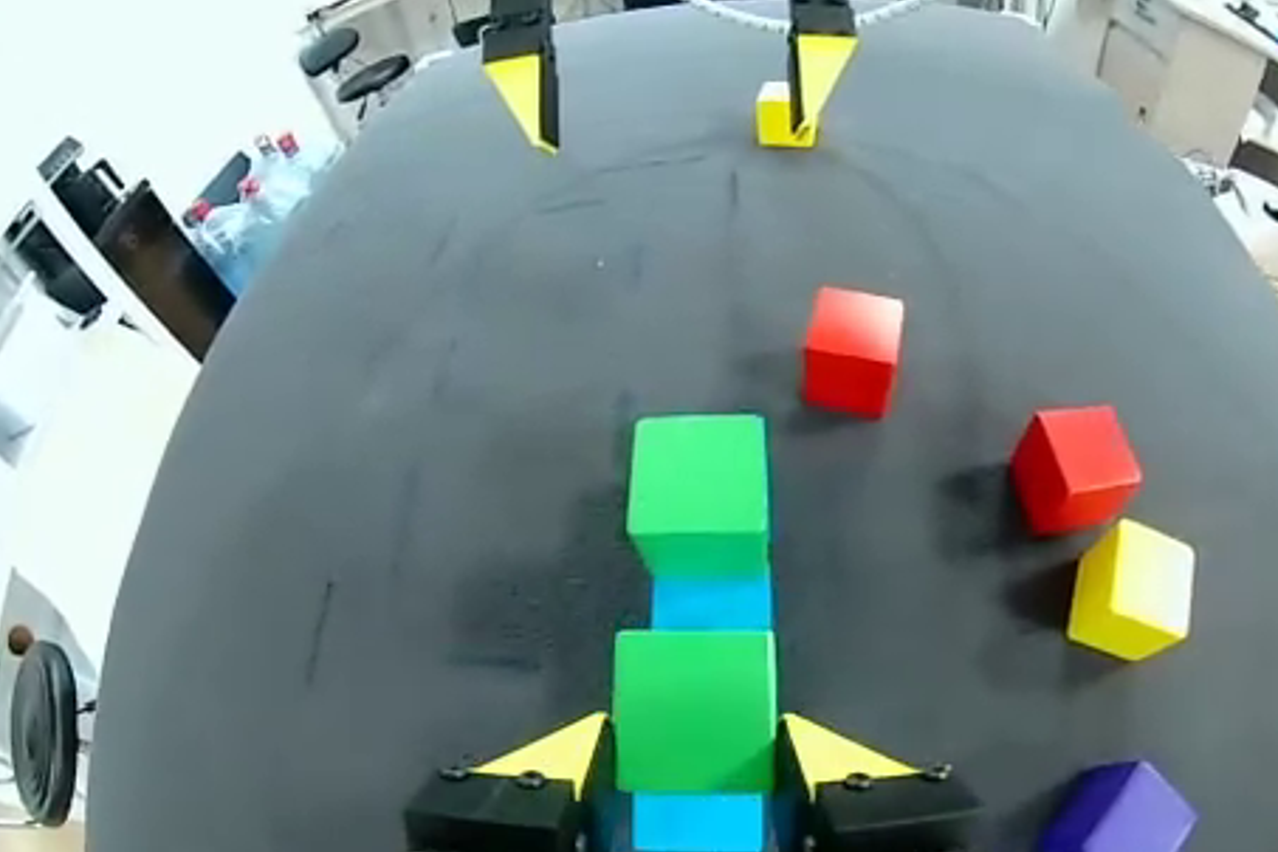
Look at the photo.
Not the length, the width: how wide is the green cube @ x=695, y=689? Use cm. ~2.9 cm.
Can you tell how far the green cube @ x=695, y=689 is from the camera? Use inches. ~4.0 in.
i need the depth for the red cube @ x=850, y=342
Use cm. ~18.3 cm.
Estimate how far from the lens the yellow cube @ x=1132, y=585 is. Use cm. ~13.3 cm.
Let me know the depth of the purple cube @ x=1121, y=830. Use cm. ~10.4 cm.
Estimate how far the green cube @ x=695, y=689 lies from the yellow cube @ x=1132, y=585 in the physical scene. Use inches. ~5.0 in.
